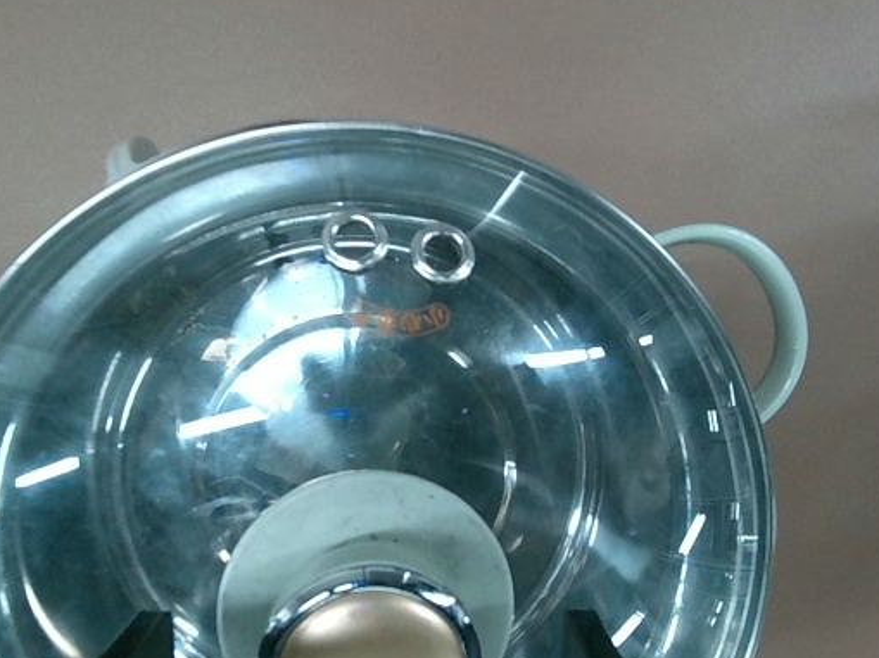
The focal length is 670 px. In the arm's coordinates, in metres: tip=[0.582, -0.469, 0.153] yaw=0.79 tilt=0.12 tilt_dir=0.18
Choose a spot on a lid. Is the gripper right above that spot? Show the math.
Lid: pixel (299, 304)
Going straight down, the gripper lands at: (369, 625)
Error right in the image ≈ -0.015 m
Error up in the image ≈ 0.076 m
Image right, in the arm's axes = (cos(yaw), sin(yaw)) = (cos(0.79), sin(0.79)) = (0.704, 0.710)
Image up, in the arm's axes = (-sin(yaw), cos(yaw)) = (-0.710, 0.704)
Move = error right × image right + error up × image up = -0.015 × (0.704, 0.710) + 0.076 × (-0.710, 0.704) = (-0.065, 0.043) m
Target = tip + move = (0.582, -0.469) + (-0.065, 0.043) = (0.517, -0.426) m
Distance to move = √((-0.065)² + 0.043²) = 0.078 m
Lined up (within 0.02 m)? 0.078 ≥ 0.02, so no
